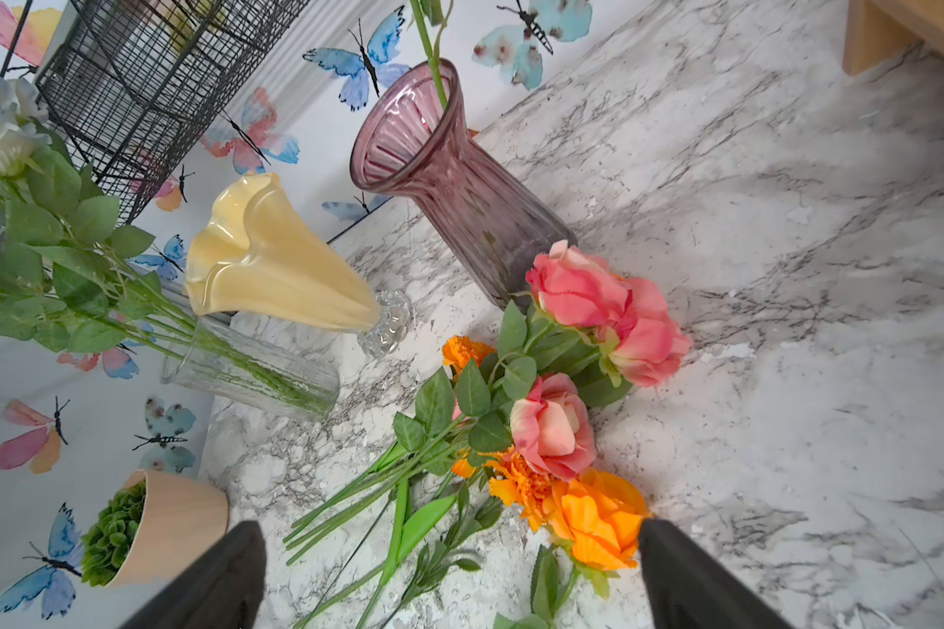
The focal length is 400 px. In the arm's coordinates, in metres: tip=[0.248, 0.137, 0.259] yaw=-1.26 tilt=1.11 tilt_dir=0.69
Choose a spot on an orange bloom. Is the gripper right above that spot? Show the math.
Orange bloom: pixel (596, 509)
Going straight down, the gripper lands at: (669, 563)
Gap right in the image ≈ -0.025 m
Gap up in the image ≈ 0.028 m
Image right, in the arm's axes = (cos(yaw), sin(yaw)) = (cos(-1.26), sin(-1.26)) = (0.306, -0.952)
Image up, in the arm's axes = (-sin(yaw), cos(yaw)) = (0.952, 0.306)
Move = gap right × image right + gap up × image up = -0.025 × (0.306, -0.952) + 0.028 × (0.952, 0.306) = (0.019, 0.032) m
Target = tip + move = (0.248, 0.137) + (0.019, 0.032) = (0.267, 0.169) m
Length of the move = √(0.019² + 0.032²) = 0.037 m
Lined up (within 0.02 m)? 0.037 ≥ 0.02, so no
